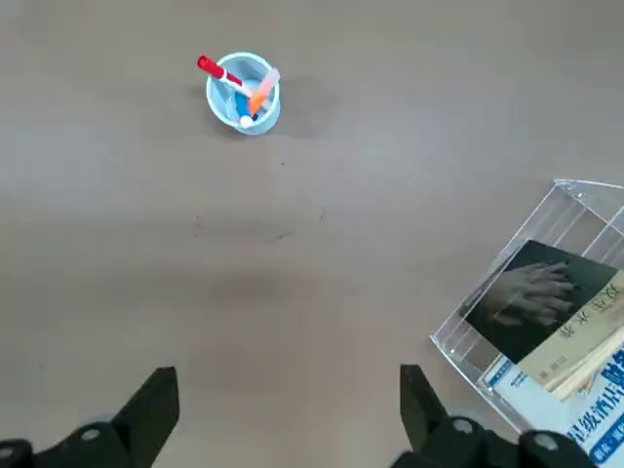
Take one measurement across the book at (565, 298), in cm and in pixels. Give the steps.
Actual size ≈ 16.2 cm
Edges: (513, 361), (597, 262)
Size in the image = √((597 − 513)² + (361 − 262)²) = 130 px
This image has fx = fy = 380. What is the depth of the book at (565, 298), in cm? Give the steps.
Depth = focal length × actual size / size in the image = 380 × 16.2 / 130 = 47.4 cm
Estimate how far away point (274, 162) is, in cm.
57.4
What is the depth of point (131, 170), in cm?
57.6
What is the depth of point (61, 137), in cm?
57.0
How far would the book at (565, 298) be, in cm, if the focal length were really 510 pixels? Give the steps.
Depth = focal length × actual size / size in the image = 510 × 16.2 / 130 = 63.6 cm
